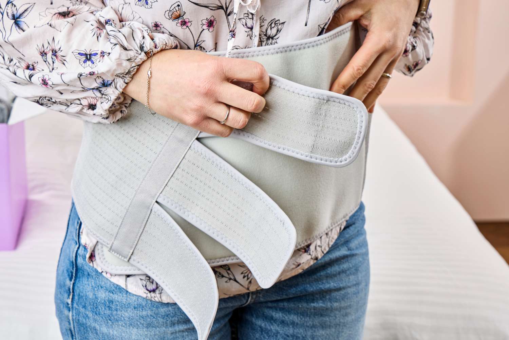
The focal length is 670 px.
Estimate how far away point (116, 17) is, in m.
0.67
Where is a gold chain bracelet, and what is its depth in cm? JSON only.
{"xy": [148, 80], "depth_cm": 65.8}
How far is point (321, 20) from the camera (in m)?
0.69
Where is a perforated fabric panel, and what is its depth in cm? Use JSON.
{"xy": [231, 212], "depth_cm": 69.0}
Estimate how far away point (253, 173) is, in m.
0.69
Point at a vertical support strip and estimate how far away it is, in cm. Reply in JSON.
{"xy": [151, 190], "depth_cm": 68.7}
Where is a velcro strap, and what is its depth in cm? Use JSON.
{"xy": [308, 124], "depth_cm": 65.7}
